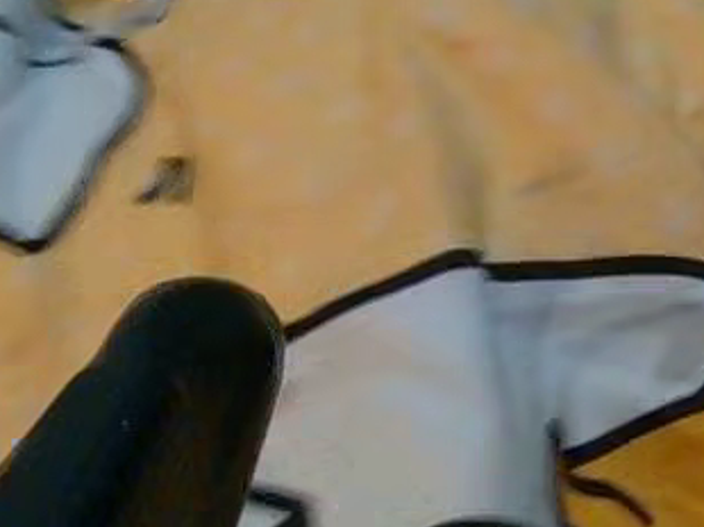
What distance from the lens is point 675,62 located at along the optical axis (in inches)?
13.32

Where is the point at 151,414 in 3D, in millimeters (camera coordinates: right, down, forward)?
(-15, 12, 75)

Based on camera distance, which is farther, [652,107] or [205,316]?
[652,107]

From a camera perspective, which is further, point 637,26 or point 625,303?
point 637,26

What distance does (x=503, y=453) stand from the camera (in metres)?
0.245

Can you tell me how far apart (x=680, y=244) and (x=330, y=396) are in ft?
0.406

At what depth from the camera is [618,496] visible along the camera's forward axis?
0.274m

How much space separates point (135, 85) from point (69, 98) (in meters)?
0.024

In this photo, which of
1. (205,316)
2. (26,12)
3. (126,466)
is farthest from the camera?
(26,12)

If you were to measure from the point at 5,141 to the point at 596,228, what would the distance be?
0.209 metres

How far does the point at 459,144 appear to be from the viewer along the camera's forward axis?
0.975 ft

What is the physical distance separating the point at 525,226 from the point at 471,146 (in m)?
0.032

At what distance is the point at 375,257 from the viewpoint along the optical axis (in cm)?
27.5

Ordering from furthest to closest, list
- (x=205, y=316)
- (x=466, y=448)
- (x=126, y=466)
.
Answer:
1. (x=466, y=448)
2. (x=205, y=316)
3. (x=126, y=466)

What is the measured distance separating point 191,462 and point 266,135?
240 millimetres

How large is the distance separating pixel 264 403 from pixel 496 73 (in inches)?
9.00

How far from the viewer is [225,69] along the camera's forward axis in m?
0.340

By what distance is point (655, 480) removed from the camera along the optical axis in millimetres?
276

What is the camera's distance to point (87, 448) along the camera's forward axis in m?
0.070

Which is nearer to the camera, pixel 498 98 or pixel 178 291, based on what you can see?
pixel 178 291

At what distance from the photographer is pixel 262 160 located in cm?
31.0

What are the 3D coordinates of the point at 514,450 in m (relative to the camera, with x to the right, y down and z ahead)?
(0.044, 0.051, 0.248)

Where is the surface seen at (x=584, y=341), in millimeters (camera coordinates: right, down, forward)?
(72, 24, 281)
